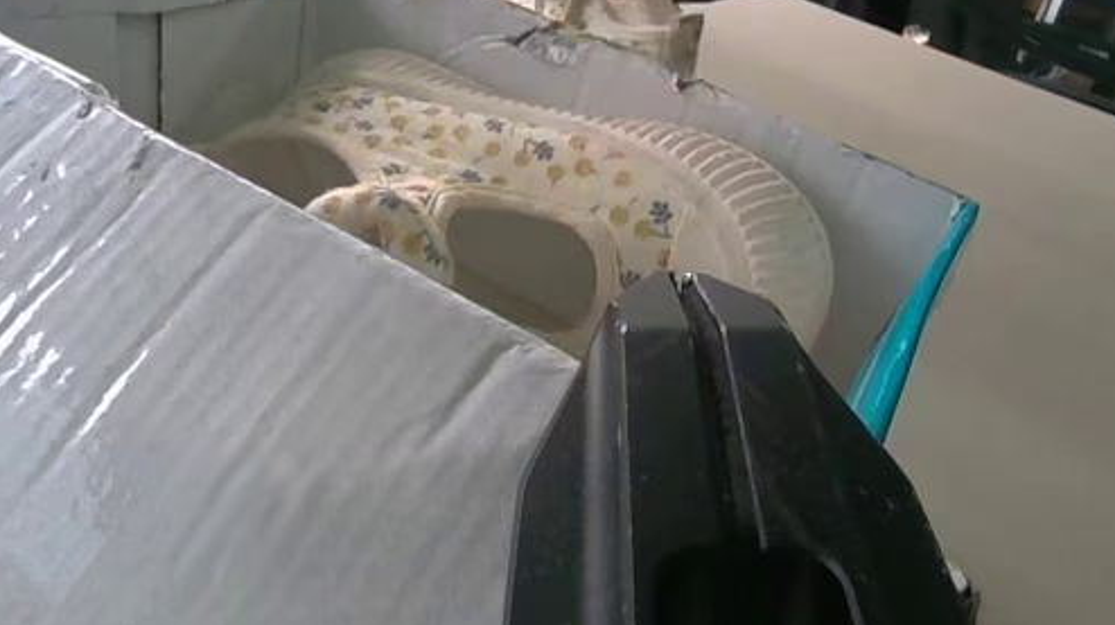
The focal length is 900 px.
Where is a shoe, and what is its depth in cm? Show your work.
Pixel: (533, 208)
Endpoints: (231, 135), (829, 294)
Size in pixels = sqrt((829 - 231)^2 + (294 - 135)^2) = 619 px
Actual size ≈ 18.4 cm
Depth = focal length * actual size / size in pixels = 900 * 18.4 / 619 = 26.8 cm
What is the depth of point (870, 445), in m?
0.067
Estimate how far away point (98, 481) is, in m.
0.116
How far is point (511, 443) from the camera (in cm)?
11.6
